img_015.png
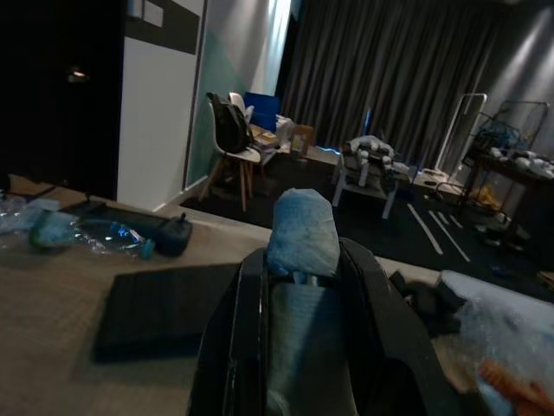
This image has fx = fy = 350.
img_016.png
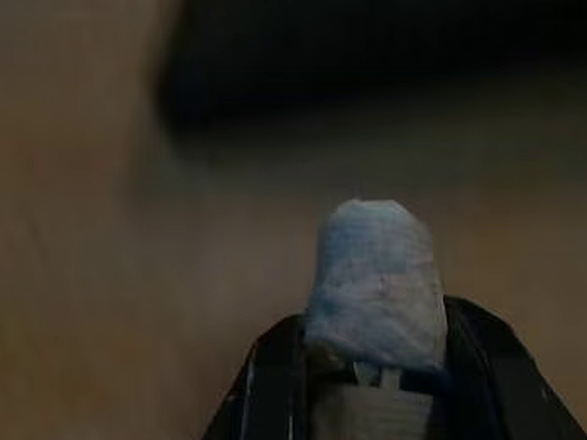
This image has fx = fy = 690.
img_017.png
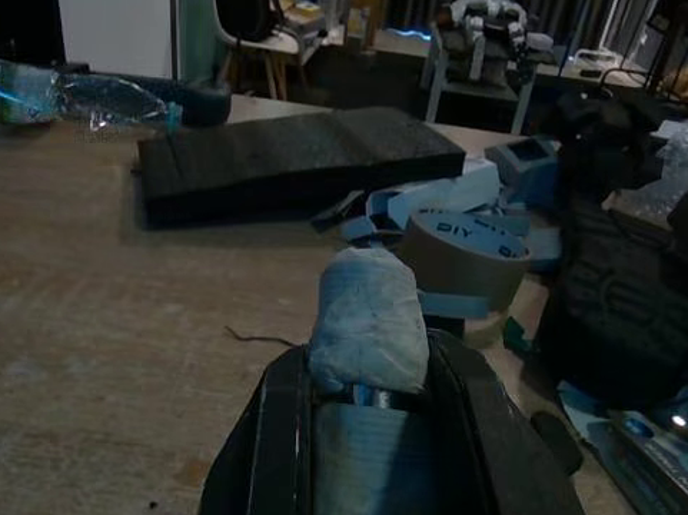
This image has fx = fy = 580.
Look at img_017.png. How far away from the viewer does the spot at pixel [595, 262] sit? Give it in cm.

Maybe 32.2 centimeters.

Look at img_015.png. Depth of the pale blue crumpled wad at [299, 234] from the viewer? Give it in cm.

It's about 9.7 centimeters away.

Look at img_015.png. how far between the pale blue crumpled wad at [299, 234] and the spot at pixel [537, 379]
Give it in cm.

I'd say 39.7 centimeters.

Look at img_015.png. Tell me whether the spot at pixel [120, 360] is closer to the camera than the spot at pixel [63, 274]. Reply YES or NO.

YES.

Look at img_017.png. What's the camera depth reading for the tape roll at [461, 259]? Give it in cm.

Approximately 30.7 centimeters.

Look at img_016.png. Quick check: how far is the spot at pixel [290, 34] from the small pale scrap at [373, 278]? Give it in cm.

8.8 centimeters or so.

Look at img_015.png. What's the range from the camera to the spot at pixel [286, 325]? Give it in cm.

The depth is 8.3 centimeters.

